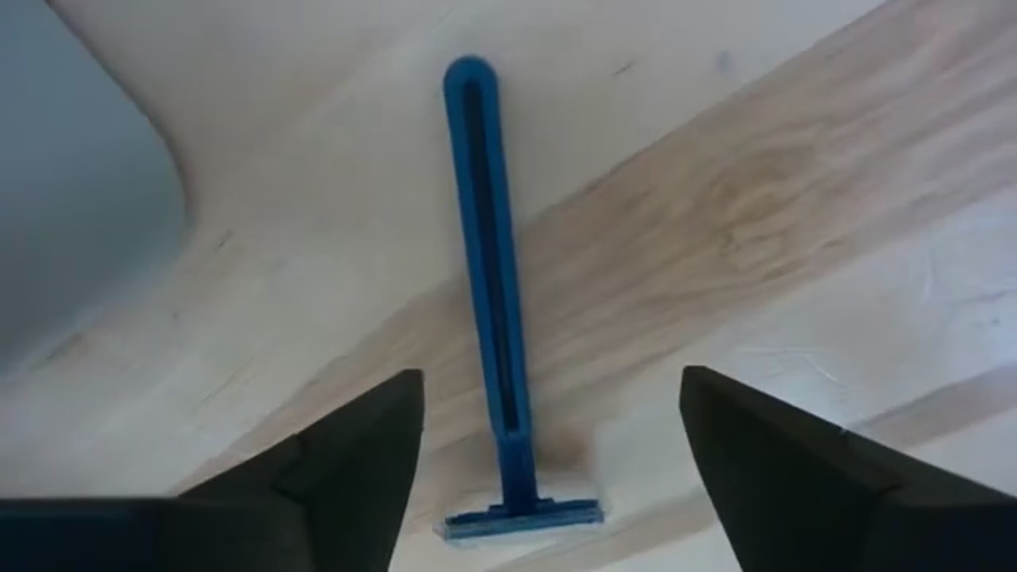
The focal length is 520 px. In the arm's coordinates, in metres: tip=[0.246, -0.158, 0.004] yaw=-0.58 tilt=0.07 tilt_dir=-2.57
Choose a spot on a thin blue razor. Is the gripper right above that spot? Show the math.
Thin blue razor: at (488, 272)
Where the gripper would land: (555, 342)
Gap right in the picture ≈ -0.015 m
Gap up in the picture ≈ 0.020 m
Picture right, in the arm's axes = (cos(yaw), sin(yaw)) = (cos(-0.58), sin(-0.58)) = (0.836, -0.548)
Picture up, in the arm's axes = (-sin(yaw), cos(yaw)) = (0.548, 0.836)
Move = gap right × picture right + gap up × picture up = -0.015 × (0.836, -0.548) + 0.020 × (0.548, 0.836) = (-0.002, 0.025) m
Target = tip + move = (0.246, -0.158) + (-0.002, 0.025) = (0.244, -0.133) m
Length of the move = √((-0.002)² + 0.025²) = 0.025 m
Lined up (within 0.02 m)? 0.025 ≥ 0.02, so no
